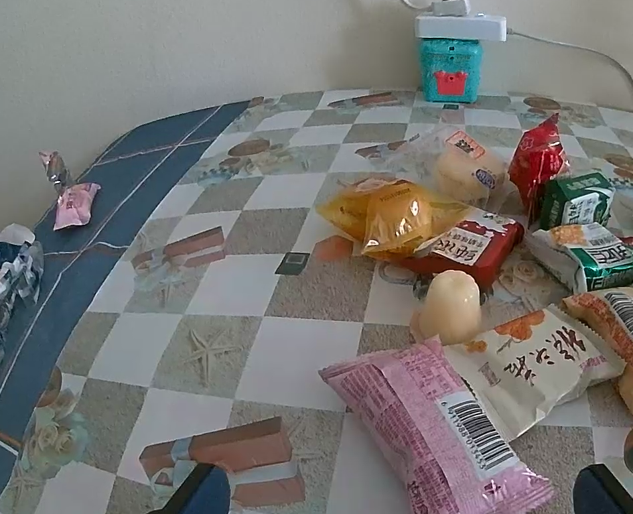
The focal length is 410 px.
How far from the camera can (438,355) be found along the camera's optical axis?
182 mm

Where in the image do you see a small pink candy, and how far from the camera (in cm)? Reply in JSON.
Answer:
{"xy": [76, 203], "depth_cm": 44.4}

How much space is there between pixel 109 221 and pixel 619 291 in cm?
48.8

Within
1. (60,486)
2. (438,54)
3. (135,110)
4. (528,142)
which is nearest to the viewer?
(60,486)

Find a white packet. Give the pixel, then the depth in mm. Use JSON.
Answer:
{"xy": [534, 366], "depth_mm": 178}

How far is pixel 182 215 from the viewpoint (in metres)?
0.40

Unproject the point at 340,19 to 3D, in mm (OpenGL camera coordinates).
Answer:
(15, 359, -537)

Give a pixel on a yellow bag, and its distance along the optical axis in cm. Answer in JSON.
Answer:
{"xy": [395, 217], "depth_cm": 23.5}

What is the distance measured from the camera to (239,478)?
184mm

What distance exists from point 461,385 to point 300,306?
0.420 ft

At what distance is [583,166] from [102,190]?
59.6cm

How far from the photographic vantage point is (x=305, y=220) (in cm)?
34.1

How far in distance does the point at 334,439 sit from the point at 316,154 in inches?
12.49

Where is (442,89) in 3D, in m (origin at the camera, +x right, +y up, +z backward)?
(0.154, 0.233, -0.499)

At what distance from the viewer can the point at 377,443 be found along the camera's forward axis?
0.549 feet

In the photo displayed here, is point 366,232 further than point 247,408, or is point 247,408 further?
point 366,232

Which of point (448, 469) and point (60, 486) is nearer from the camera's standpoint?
point (448, 469)

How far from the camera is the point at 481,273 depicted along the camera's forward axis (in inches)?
9.17

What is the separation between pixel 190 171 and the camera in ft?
1.56

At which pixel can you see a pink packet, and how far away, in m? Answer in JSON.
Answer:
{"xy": [434, 446], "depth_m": 0.141}

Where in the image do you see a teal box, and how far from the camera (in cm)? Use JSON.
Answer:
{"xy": [449, 69], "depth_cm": 47.6}

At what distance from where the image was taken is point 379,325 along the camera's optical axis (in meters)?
0.24
